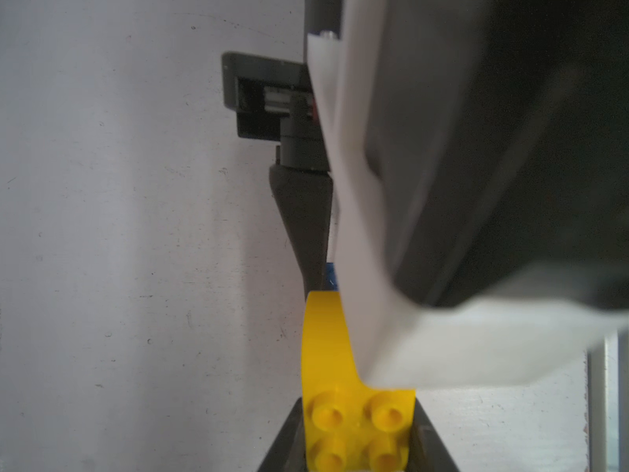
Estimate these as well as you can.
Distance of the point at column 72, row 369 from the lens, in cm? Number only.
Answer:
20
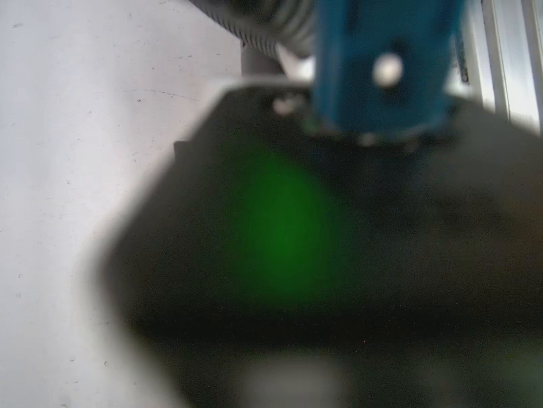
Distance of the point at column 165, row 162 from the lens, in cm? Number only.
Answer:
19
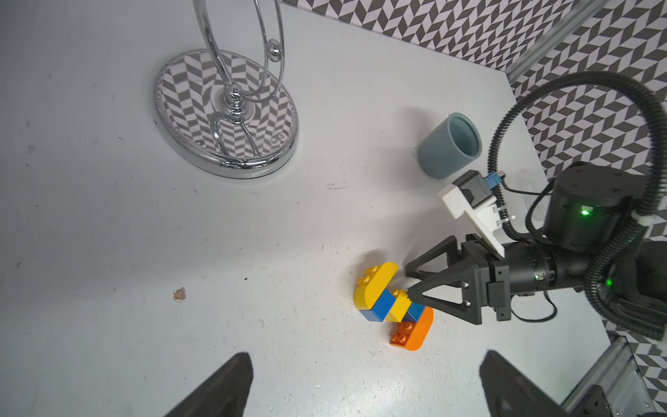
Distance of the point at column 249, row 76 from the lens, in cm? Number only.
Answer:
31
